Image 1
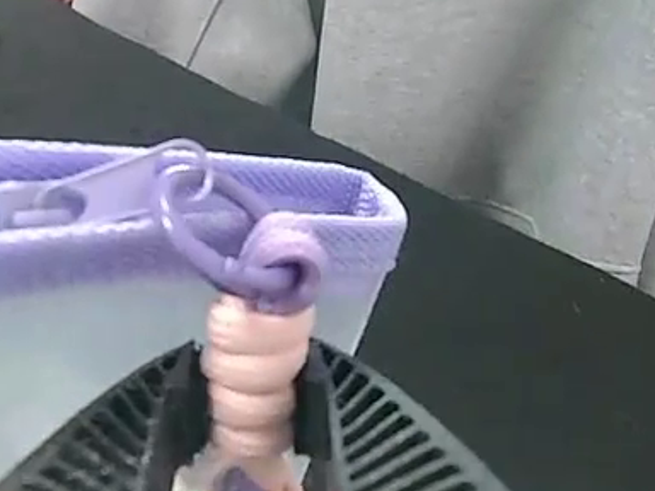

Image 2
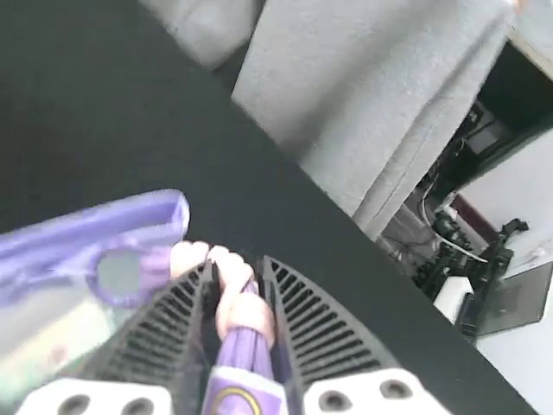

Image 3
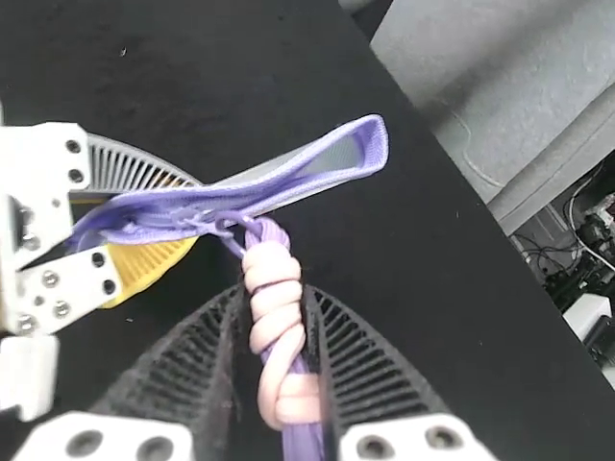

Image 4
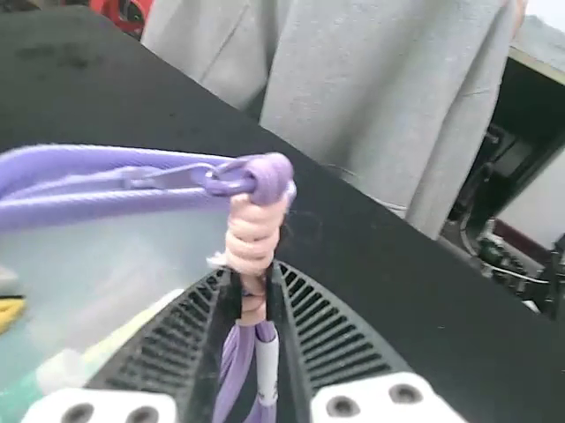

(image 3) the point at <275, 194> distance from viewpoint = 16.4 centimeters
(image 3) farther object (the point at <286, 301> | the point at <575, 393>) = the point at <575, 393>
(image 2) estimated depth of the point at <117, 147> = 34.8 centimeters
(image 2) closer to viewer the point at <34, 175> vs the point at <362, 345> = the point at <362, 345>
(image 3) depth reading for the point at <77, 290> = 16.1 centimeters
